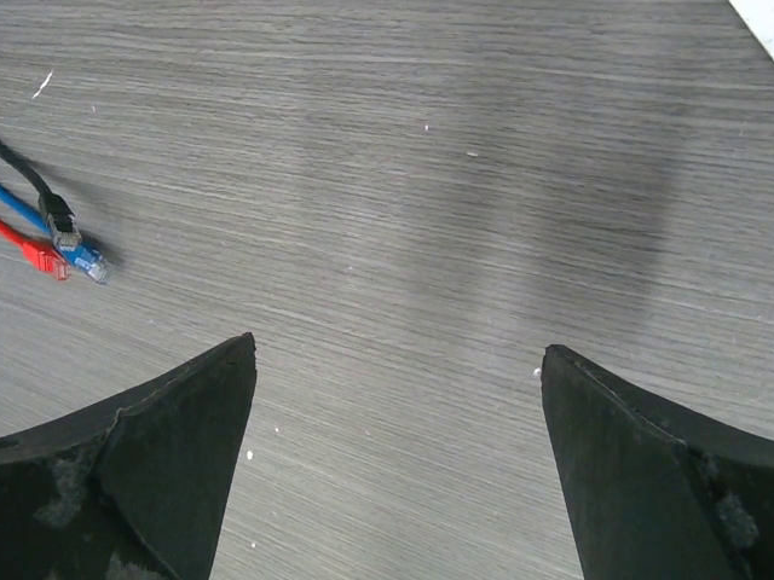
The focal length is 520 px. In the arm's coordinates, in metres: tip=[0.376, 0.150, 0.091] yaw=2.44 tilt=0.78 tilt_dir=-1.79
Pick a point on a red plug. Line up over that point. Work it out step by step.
Red plug: pixel (52, 266)
Spot straight below the gripper: (474, 298)
Error right in the image ≈ -0.255 m
Error up in the image ≈ -0.003 m
Image right, in the arm's axes = (cos(yaw), sin(yaw)) = (cos(2.44), sin(2.44)) = (-0.764, 0.645)
Image up, in the arm's axes = (-sin(yaw), cos(yaw)) = (-0.645, -0.764)
Move = error right × image right + error up × image up = -0.255 × (-0.764, 0.645) + (-0.003) × (-0.645, -0.764) = (0.197, -0.162) m
New position = tip + move = (0.376, 0.150) + (0.197, -0.162) = (0.573, -0.012) m
Distance to move = √(0.197² + (-0.162)²) = 0.255 m
Lined up before the move (within 0.02 m)? 0.255 ≥ 0.02, so no
